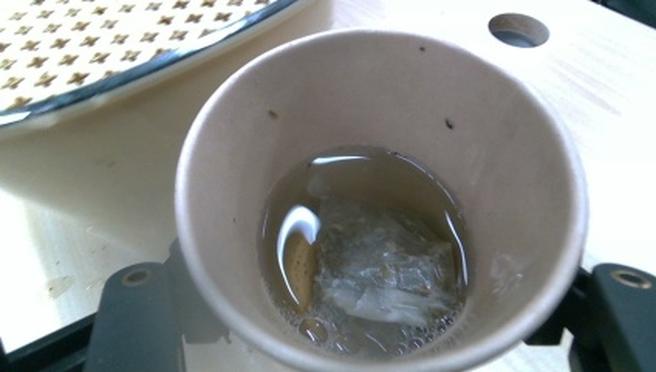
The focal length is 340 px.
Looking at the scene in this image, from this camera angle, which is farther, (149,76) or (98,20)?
(98,20)

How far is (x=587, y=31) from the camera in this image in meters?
0.28

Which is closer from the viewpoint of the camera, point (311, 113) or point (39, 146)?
point (39, 146)

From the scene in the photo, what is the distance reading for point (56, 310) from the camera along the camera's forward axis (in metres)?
0.17

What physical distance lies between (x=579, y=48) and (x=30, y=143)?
34.8 centimetres

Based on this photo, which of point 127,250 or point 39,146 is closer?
point 39,146

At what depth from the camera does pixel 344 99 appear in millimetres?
119

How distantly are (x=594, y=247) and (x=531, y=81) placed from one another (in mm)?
132

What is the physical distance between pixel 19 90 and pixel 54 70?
0.01 m

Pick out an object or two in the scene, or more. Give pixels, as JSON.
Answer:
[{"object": "paper cup", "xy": [372, 192]}, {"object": "tea bag", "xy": [382, 272]}]

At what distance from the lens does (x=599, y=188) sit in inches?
7.96

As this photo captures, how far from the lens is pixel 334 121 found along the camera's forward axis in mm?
126

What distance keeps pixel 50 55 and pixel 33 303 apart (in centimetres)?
13.5

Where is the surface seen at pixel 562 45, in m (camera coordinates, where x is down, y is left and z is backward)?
(-0.114, -0.192, -0.272)

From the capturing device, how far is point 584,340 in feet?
0.22

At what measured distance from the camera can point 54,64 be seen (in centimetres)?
11.9

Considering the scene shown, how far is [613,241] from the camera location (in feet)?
0.61

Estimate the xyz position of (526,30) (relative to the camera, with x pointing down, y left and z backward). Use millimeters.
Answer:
(-133, -172, -287)
